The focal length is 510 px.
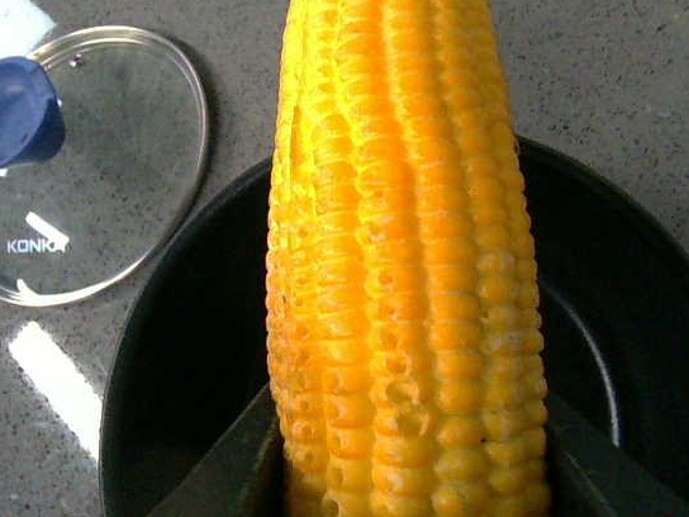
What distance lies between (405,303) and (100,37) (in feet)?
1.02

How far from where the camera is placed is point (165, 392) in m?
0.15

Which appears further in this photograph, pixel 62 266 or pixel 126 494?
pixel 62 266

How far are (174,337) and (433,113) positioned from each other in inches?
4.42

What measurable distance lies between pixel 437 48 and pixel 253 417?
0.07 metres

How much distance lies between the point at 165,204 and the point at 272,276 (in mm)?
193

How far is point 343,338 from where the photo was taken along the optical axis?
7.1cm

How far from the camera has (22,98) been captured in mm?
201

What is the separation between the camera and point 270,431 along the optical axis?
7.5cm

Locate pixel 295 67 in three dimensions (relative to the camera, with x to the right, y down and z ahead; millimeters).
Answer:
(-9, -34, 91)

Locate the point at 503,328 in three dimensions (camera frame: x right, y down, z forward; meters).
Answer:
(0.023, 0.010, 0.071)

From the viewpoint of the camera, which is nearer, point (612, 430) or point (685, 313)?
point (685, 313)

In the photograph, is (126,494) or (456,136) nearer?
(456,136)

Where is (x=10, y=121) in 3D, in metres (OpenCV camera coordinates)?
(-0.134, -0.055, 0.204)

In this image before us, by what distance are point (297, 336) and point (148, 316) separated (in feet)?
0.28

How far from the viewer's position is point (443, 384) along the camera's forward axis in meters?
0.07

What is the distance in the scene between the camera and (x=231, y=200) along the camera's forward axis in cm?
14.8

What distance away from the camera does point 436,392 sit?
0.07 metres

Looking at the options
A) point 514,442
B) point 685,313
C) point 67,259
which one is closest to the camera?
point 514,442

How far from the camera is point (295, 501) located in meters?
0.07

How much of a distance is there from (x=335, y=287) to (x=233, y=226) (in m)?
0.09

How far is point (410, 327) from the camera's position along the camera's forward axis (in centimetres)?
6.9

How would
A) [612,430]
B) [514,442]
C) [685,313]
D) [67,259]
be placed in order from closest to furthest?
[514,442] → [685,313] → [612,430] → [67,259]
